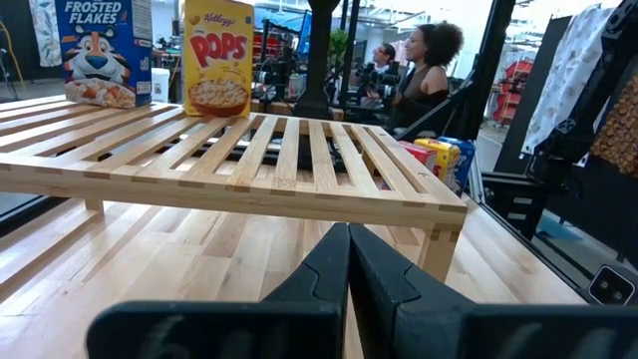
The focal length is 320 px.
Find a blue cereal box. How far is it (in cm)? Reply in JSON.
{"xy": [103, 25], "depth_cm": 32.3}
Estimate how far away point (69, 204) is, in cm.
47.9
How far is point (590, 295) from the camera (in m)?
0.41
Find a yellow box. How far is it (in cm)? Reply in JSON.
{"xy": [217, 35], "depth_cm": 33.4}
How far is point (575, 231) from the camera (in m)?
2.89
